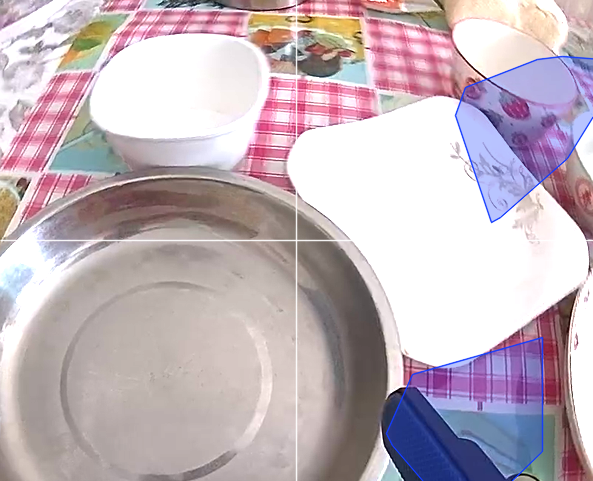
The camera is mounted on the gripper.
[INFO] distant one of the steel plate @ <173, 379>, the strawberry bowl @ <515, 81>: The strawberry bowl
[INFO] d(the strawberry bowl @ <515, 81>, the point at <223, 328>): 34cm
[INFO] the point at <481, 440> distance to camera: 22cm
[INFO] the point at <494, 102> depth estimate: 30cm
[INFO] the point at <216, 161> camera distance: 27cm
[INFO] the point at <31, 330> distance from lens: 23cm
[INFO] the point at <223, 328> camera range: 24cm
